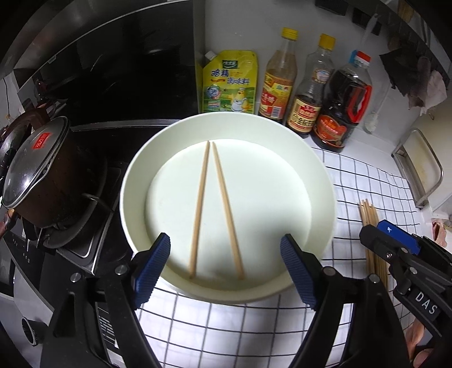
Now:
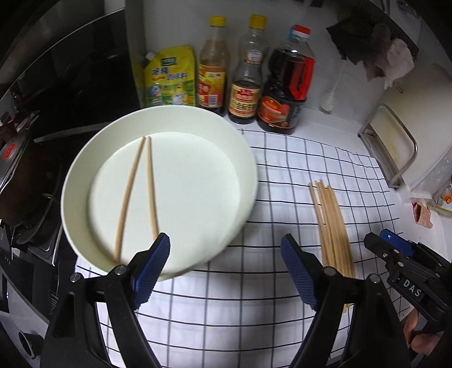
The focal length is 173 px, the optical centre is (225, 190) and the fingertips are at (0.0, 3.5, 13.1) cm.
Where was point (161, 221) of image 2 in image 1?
[240, 234]
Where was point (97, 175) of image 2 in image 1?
[156, 178]
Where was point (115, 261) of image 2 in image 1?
[189, 277]
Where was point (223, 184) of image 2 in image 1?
[295, 199]
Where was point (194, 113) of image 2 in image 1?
[265, 124]
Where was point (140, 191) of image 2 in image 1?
[213, 201]
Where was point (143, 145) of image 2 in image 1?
[209, 151]
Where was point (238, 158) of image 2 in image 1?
[310, 175]
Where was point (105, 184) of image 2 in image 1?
[167, 189]
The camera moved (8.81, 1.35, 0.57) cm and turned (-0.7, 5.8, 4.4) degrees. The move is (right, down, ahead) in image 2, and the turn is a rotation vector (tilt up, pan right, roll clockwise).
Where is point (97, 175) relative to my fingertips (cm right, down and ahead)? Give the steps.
Same point in image 1: (156, 178)
Lens distortion: too large to triangulate
Estimated depth ≈ 25.1 cm
Right of the camera ≈ -23.3 cm
Down from the camera ≈ -2.6 cm
Offset = (right, down, depth) − fingertips = (-23.3, -2.6, 25.1) − (0.0, 3.5, 13.1) = (-23.3, -6.1, 12.0) cm
Between the fingers? no
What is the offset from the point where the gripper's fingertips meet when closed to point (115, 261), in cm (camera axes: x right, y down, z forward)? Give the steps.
Same point in image 1: (189, 277)
Lens distortion: too large to triangulate
Estimated depth ≈ 17.9 cm
Right of the camera ≈ -14.5 cm
Down from the camera ≈ 9.4 cm
Offset = (right, down, depth) − fingertips = (-14.5, 9.4, 17.9) − (0.0, 3.5, 13.1) = (-14.5, 5.9, 4.8) cm
Between the fingers? no
